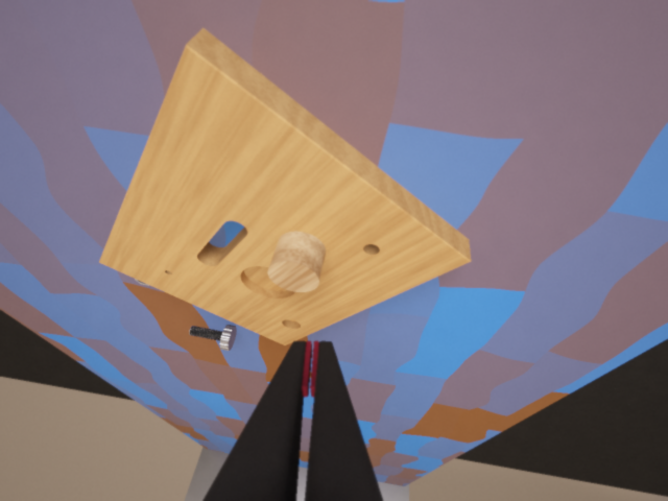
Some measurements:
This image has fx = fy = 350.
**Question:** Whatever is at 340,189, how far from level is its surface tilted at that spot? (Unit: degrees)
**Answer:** 0 degrees

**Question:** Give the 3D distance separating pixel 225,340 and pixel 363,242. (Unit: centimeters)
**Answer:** 16.0 cm

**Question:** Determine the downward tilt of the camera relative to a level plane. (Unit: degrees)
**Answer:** 38 degrees

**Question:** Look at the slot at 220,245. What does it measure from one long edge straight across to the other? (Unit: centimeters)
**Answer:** 1.1 cm

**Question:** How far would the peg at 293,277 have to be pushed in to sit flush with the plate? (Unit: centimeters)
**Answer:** 1.7 cm

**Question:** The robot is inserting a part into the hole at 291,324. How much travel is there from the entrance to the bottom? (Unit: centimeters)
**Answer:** 0.5 cm

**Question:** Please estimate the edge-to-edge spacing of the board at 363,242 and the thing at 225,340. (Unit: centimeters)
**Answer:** 2.6 cm

